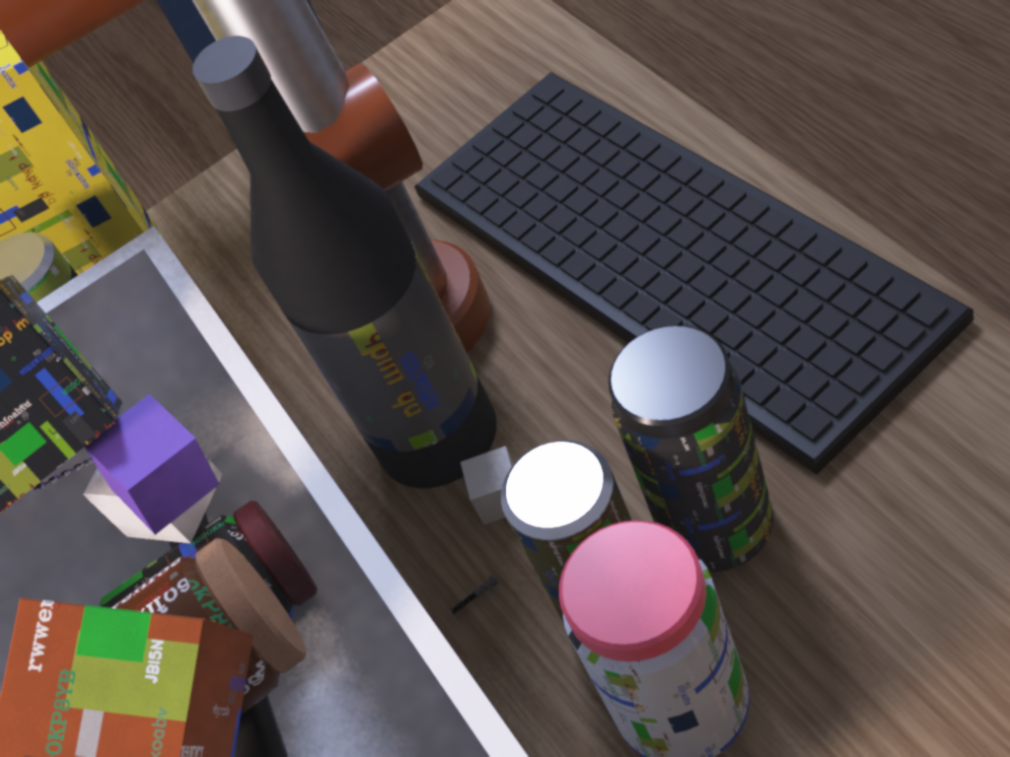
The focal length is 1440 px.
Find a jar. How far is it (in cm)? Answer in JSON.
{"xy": [692, 443], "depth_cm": 66.2}
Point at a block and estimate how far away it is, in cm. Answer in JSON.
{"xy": [487, 482], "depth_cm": 80.1}
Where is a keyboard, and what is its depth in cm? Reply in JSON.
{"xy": [697, 262], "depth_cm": 86.6}
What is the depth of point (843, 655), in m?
0.714
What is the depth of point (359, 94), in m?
0.771
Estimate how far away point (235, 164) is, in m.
1.066
